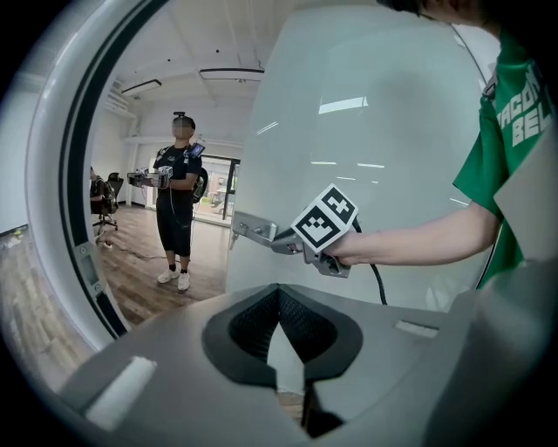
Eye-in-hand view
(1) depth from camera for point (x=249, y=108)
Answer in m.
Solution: 2.64 metres
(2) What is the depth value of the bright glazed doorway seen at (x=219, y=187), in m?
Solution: 3.43 metres
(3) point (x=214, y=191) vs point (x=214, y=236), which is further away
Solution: point (x=214, y=191)
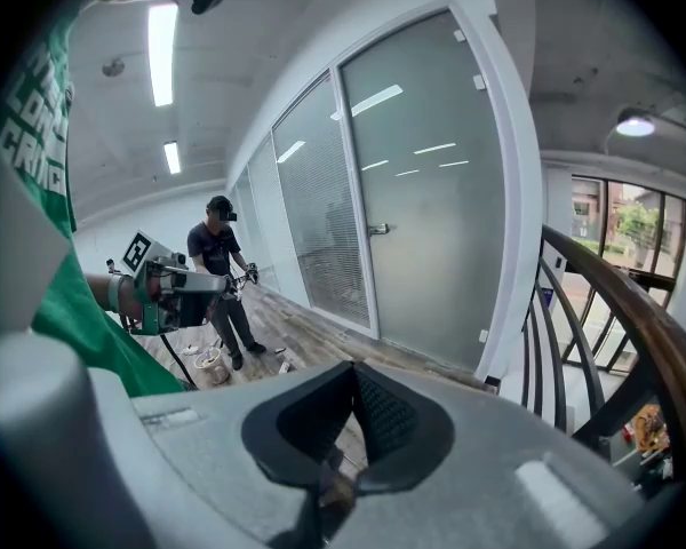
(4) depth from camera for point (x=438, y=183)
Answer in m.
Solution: 0.79 metres
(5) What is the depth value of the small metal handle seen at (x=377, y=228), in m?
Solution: 1.17 metres
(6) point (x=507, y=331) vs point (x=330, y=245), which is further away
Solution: point (x=330, y=245)
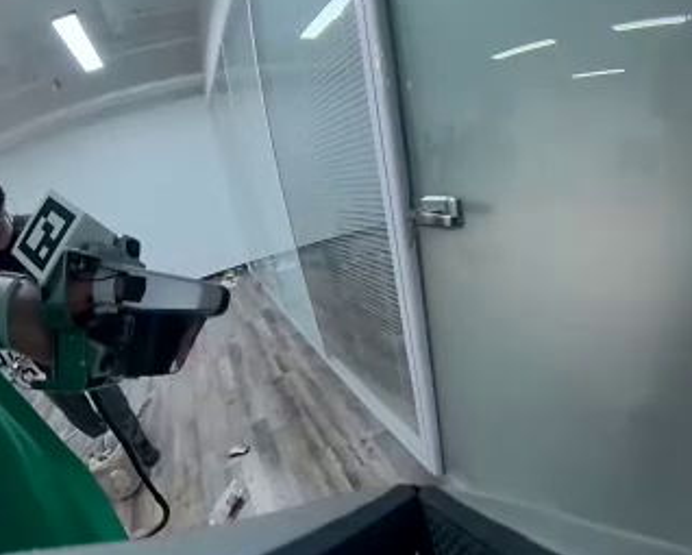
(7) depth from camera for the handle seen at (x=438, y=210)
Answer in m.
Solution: 0.72 metres
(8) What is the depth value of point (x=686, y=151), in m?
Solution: 0.25 metres
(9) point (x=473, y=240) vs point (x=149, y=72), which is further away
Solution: point (x=149, y=72)
